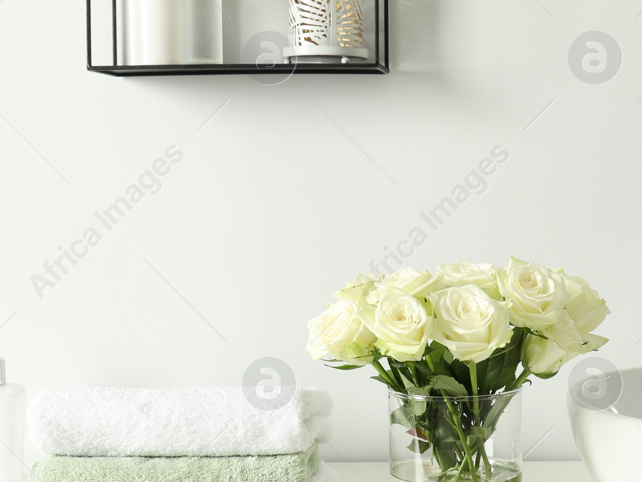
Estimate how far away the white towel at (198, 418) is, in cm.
88.8
